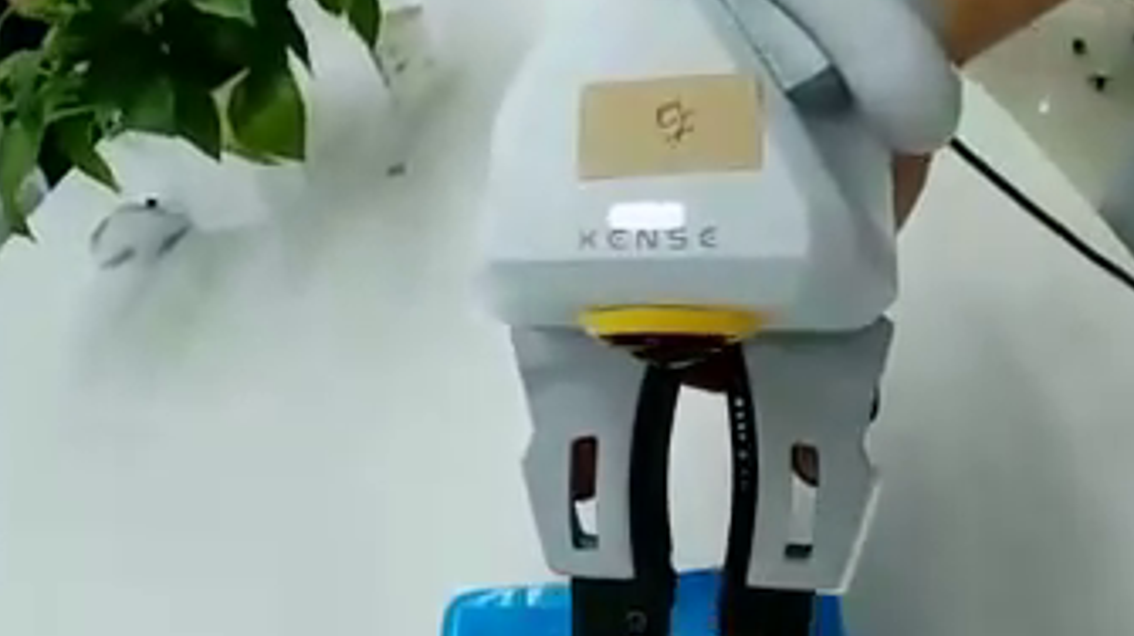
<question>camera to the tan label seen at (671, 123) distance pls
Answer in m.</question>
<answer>0.095</answer>
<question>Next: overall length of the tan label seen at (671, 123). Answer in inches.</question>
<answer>1.0</answer>
